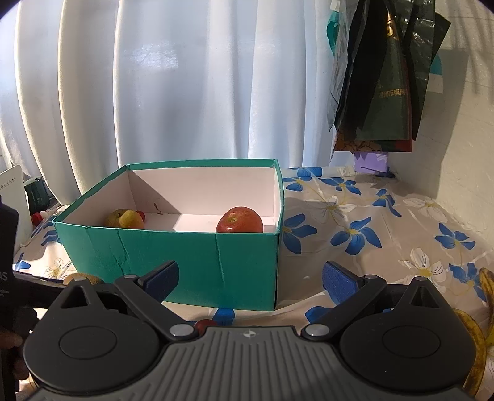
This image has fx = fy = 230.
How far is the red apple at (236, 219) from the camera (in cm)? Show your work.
Actual span ~ 5.8 cm
Edge pixels: (220, 219), (261, 219)
Apparent span = 261 - 220 = 41 px
Distance = focal length * actual span / apparent span = 230 * 5.8 / 41 = 32.5 cm
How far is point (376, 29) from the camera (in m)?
0.24
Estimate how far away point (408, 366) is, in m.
0.04
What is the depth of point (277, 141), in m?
0.58
